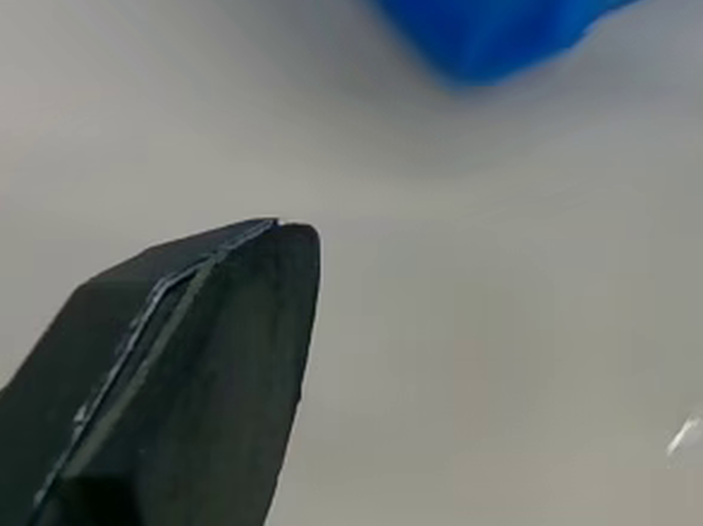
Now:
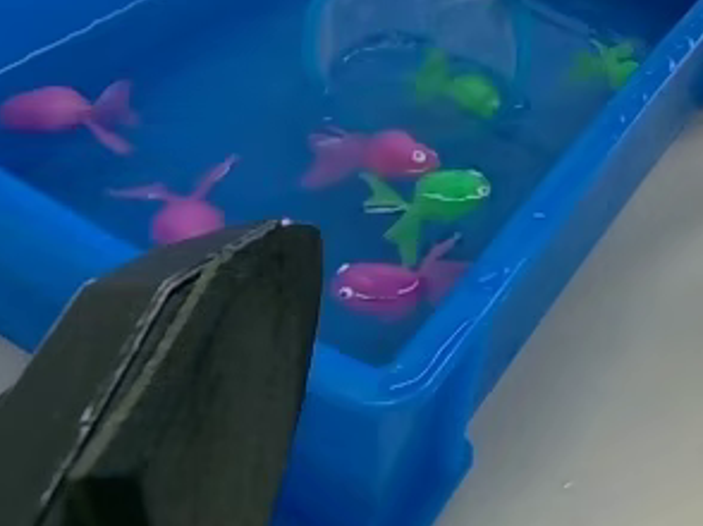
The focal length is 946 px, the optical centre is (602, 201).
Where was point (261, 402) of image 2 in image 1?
on the gripper
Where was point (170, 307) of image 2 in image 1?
on the gripper
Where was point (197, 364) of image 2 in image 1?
on the gripper
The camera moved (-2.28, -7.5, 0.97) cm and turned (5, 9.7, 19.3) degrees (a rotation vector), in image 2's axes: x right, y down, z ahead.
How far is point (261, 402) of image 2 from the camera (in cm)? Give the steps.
In image 1: it moves with the camera, so can't triangulate
Depth by eye ≈ 8.2 cm
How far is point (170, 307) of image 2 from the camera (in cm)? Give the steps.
In image 1: it moves with the camera, so can't triangulate
Depth by eye ≈ 7.0 cm
